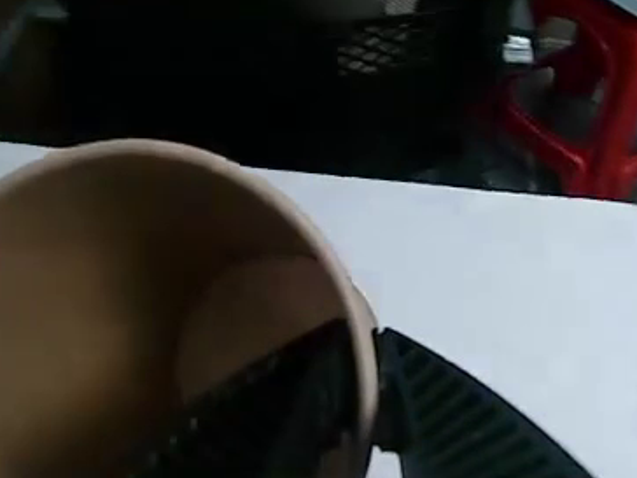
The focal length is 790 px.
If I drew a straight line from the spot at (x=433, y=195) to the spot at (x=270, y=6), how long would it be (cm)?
Approximately 28.7 centimetres.
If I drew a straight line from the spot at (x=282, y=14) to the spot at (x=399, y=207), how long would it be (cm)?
Approximately 28.8 centimetres.
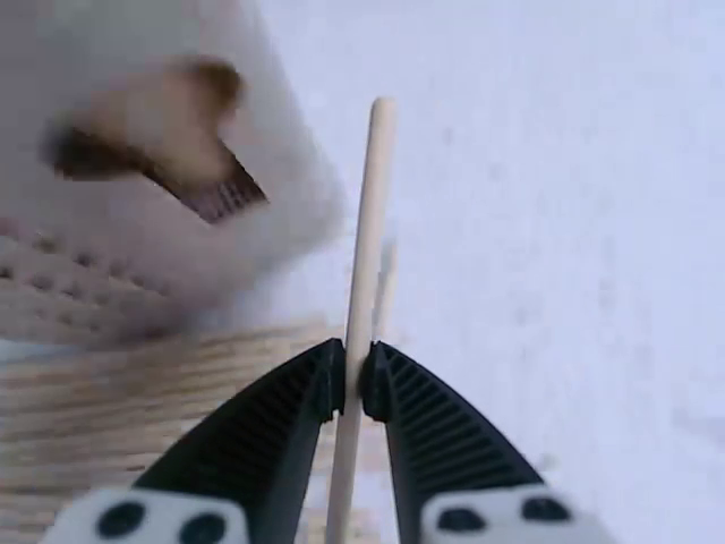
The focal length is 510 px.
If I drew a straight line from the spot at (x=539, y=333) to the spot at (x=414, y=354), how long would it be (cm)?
Approximately 5.4 centimetres.
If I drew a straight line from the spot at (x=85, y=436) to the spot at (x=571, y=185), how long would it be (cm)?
Approximately 24.8 centimetres.
